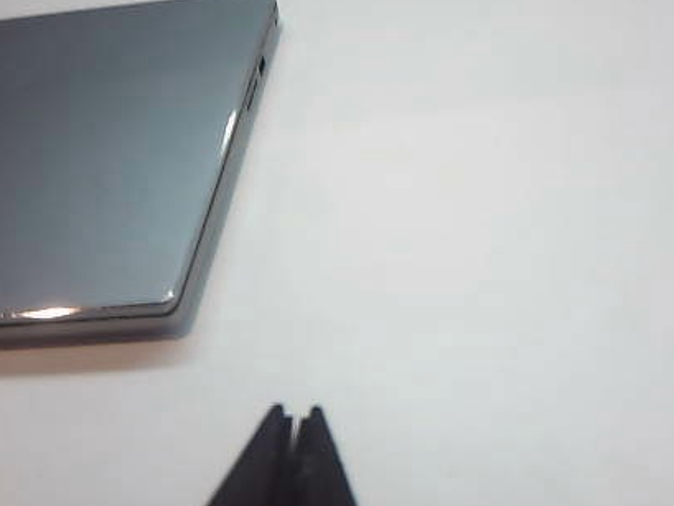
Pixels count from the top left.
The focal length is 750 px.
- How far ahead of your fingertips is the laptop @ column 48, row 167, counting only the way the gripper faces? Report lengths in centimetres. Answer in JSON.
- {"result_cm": 20.7}
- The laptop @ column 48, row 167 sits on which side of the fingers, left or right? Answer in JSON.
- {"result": "left"}
